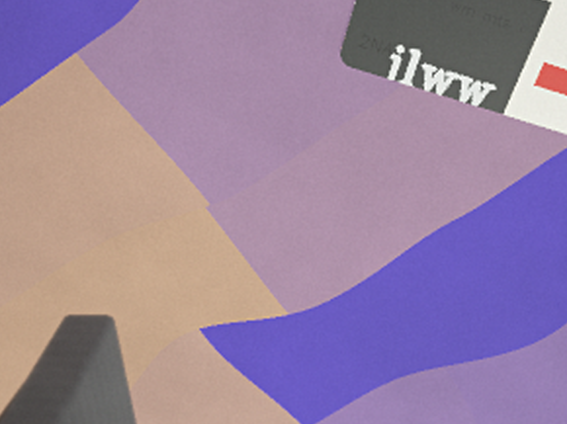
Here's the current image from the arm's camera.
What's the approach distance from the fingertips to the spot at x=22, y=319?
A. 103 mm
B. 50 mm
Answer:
A
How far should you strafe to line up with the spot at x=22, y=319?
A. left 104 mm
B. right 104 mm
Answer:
A
